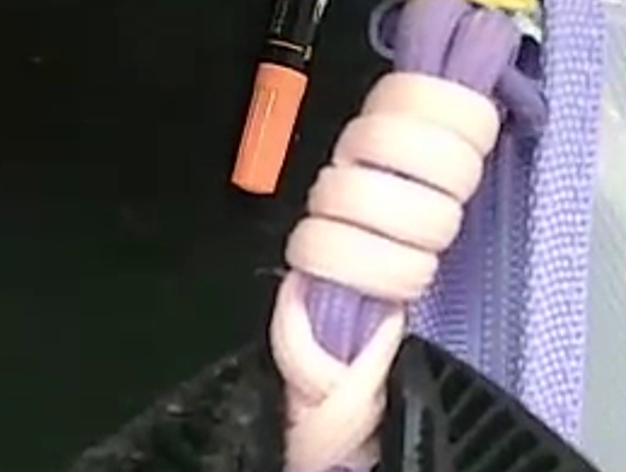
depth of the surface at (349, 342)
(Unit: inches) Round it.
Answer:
5 inches
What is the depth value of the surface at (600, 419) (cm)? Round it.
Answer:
24 centimetres
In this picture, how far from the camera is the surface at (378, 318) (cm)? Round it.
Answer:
12 centimetres
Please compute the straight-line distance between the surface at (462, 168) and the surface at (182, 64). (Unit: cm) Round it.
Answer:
12 centimetres
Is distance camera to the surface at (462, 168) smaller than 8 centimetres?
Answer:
No
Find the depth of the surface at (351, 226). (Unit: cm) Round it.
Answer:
12 centimetres
